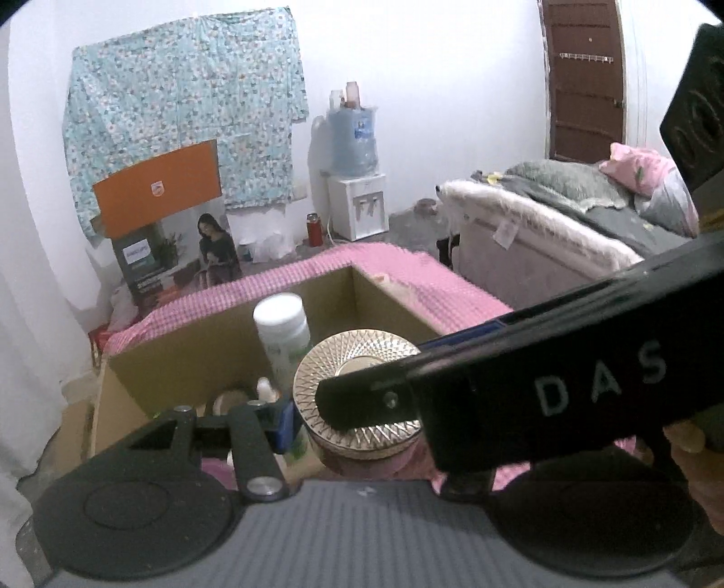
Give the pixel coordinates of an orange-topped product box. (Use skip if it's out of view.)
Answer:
column 159, row 195
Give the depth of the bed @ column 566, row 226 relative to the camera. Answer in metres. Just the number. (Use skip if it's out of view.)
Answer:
0.59
